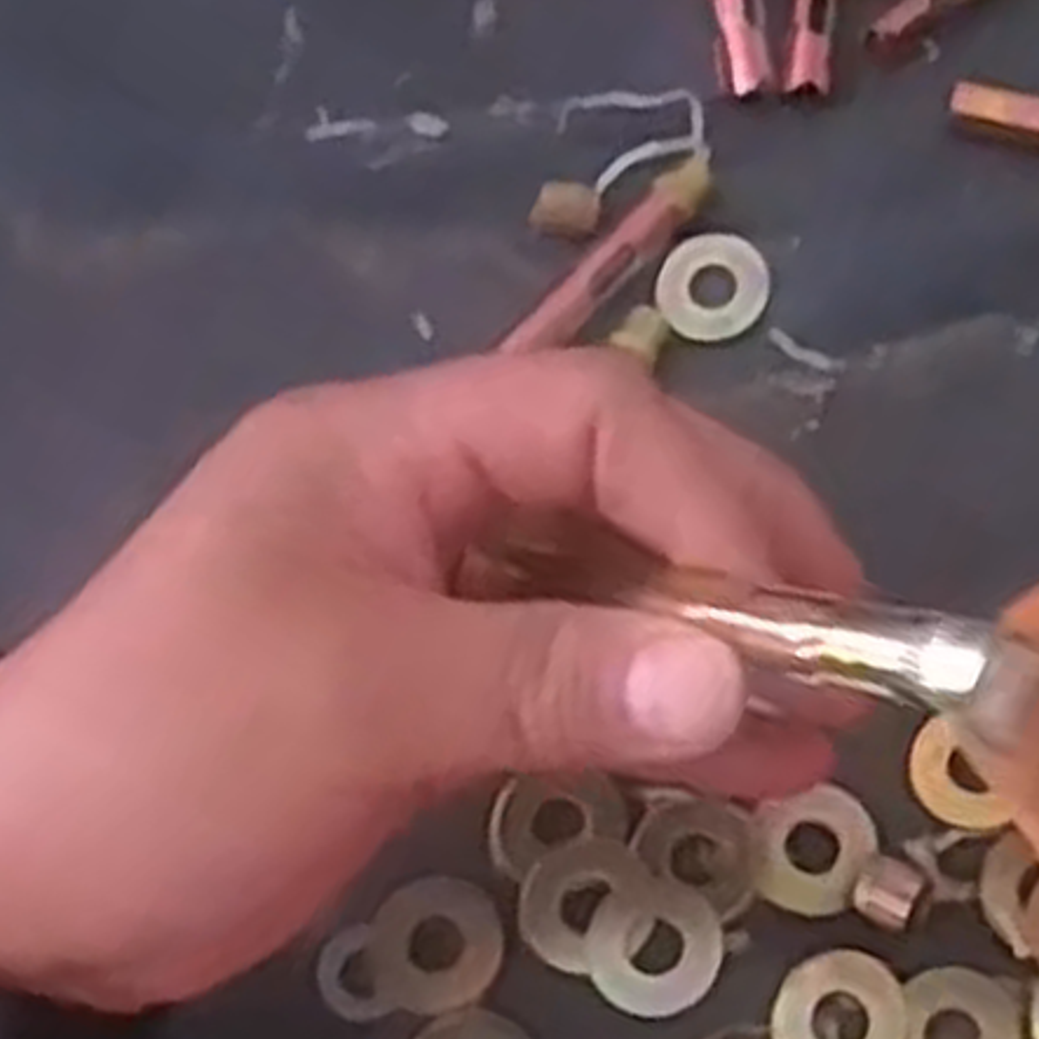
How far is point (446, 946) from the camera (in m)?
0.337
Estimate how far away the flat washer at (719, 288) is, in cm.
40.4
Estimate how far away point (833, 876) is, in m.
0.343
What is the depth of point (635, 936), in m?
0.334
